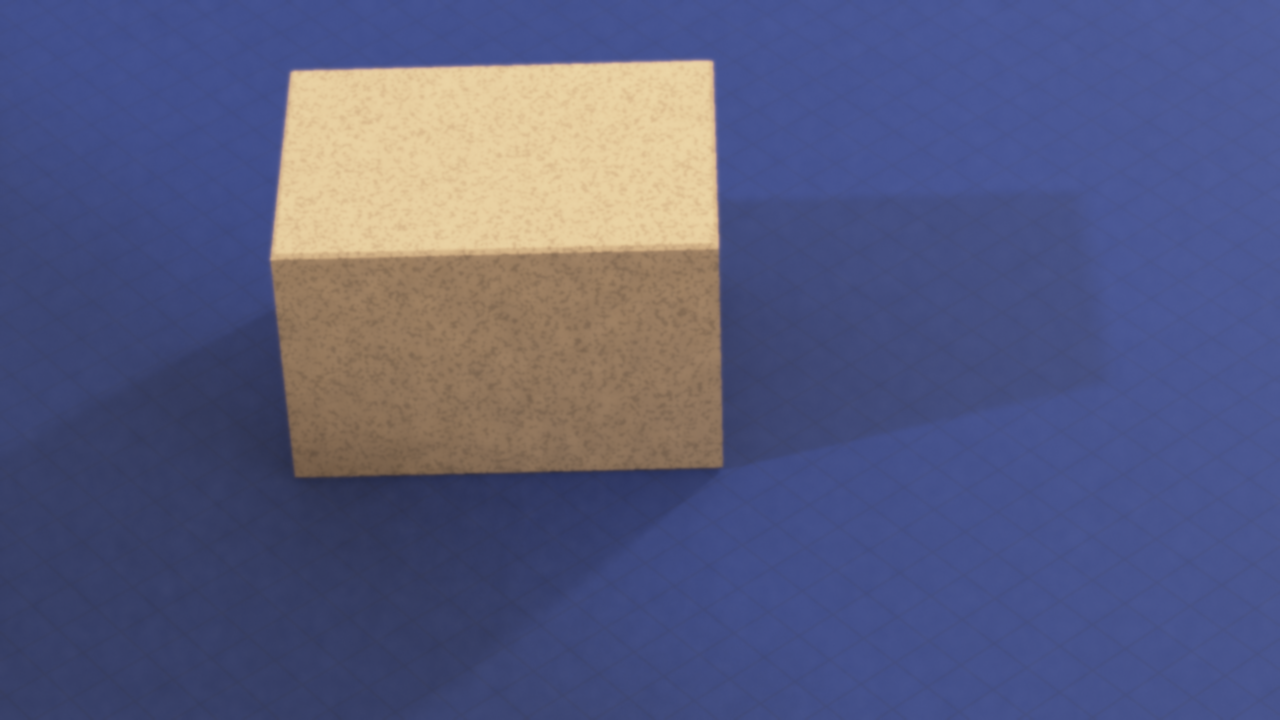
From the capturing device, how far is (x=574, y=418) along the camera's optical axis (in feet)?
2.504

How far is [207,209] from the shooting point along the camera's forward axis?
841 millimetres

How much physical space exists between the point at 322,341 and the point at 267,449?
0.128 ft

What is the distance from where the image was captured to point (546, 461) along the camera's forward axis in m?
0.770

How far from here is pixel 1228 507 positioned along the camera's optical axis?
760 mm

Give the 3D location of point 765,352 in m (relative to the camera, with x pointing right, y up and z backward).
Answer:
(0.025, 0.002, -0.799)

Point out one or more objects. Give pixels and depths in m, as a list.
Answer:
- box (500,269): 0.739 m

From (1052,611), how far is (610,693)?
85mm

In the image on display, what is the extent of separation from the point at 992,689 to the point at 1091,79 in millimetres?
192

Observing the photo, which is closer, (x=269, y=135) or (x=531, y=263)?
(x=531, y=263)

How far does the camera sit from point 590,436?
76.6 centimetres

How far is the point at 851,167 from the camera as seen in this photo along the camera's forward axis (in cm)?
84.6

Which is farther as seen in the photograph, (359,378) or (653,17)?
(653,17)

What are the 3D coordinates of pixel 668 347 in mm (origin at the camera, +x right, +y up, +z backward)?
(5, 2, -752)

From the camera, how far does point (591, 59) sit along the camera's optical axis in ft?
2.882

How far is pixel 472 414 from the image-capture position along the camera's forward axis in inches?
30.02
